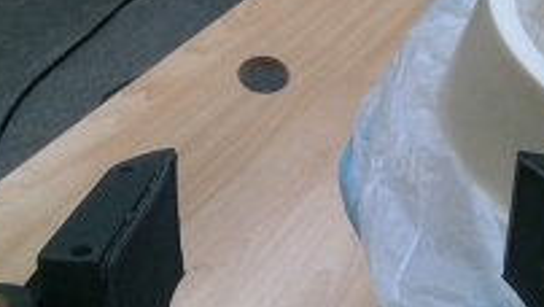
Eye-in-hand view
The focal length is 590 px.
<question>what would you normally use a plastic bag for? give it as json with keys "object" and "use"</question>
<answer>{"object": "plastic bag", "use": "holding, carrying or protecting things"}</answer>
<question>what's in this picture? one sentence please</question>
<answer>a light wood tabletop with a round hole in it, a crinkly clear plastic bag and a curved off-white object on the right, two black gripper fingers at the edges, and dark grey carpet with a black cable in the top left.</answer>
<question>Is it the surface at (22, 249) or the draped bag located at (437, 200) that's farther from the camera?</question>
<answer>the surface at (22, 249)</answer>
<question>Estimate the distance from the camera to the surface at (12, 302). (Unit: cm)</question>
<answer>6.9 cm</answer>
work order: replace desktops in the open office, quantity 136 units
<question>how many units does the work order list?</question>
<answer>136 units</answer>
<question>Estimate how far from the lens the surface at (22, 276) is. (Unit: cm)</question>
<answer>42.9 cm</answer>
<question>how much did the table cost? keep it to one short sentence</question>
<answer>i can't tell the table's price from a photo.</answer>
